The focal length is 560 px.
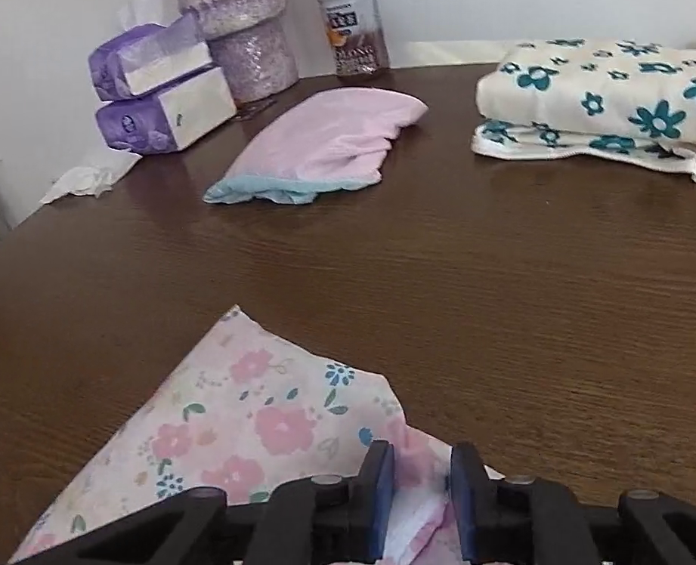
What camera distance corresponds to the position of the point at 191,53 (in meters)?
0.55

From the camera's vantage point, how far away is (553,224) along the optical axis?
289 millimetres

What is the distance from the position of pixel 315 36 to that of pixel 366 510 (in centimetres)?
67.2

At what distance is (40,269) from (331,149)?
0.934ft

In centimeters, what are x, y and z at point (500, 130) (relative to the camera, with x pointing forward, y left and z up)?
(37.7, -10.5, 10.8)

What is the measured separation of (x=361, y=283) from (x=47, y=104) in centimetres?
120.2

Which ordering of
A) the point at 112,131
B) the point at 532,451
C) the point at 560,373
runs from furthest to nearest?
1. the point at 112,131
2. the point at 560,373
3. the point at 532,451

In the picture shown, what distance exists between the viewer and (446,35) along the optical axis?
1.951 ft

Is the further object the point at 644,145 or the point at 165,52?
the point at 165,52

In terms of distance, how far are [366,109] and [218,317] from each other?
0.21m

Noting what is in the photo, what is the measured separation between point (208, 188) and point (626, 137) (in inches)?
12.97

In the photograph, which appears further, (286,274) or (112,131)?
(112,131)

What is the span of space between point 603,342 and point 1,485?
0.991 feet

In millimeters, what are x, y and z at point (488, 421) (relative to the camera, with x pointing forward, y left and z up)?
(199, -51, -51)

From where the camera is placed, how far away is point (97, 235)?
0.47m

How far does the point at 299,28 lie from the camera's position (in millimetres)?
670

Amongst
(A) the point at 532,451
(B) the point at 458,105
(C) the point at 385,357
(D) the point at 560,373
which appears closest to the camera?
(A) the point at 532,451

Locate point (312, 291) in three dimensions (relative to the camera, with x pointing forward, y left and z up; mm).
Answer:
(299, 19, -5)

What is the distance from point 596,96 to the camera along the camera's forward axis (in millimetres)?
312

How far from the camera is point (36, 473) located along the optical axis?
0.797 feet

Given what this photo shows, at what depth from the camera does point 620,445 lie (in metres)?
0.17

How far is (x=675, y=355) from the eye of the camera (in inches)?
7.68

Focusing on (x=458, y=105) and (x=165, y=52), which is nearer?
(x=458, y=105)
